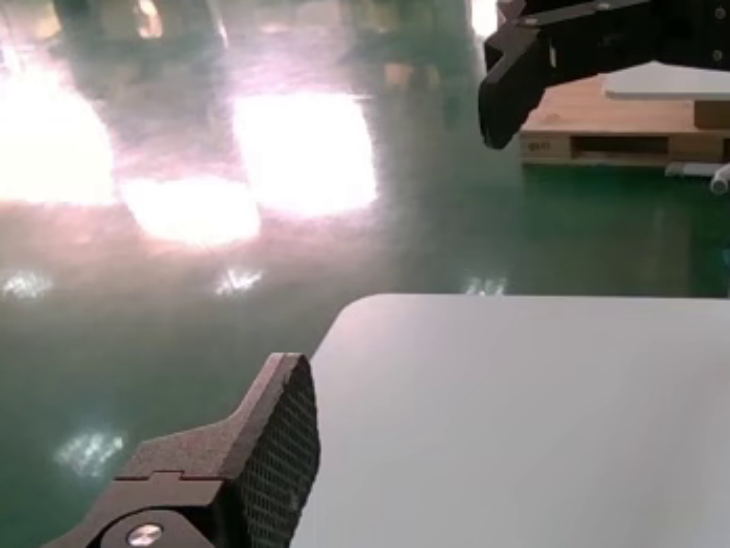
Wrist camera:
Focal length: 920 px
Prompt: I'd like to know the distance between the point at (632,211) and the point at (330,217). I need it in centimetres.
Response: 102.7 centimetres

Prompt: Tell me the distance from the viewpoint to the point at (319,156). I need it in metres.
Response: 3.661 metres

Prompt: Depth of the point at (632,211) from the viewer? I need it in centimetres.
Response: 301.1 centimetres

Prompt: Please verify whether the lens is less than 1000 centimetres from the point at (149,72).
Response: yes

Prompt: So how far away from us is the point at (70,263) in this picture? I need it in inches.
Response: 121.4 inches

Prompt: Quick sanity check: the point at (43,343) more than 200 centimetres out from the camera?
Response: yes

